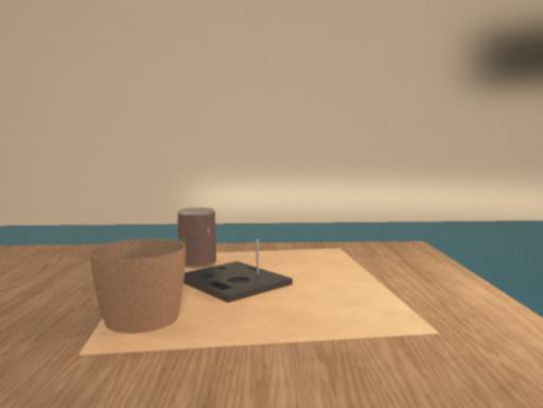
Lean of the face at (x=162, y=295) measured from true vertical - 8 deg
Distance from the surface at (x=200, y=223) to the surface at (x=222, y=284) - 163 mm
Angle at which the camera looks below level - 8 deg
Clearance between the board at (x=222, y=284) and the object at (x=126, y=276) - 73 mm
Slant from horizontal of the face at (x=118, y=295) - 82 deg
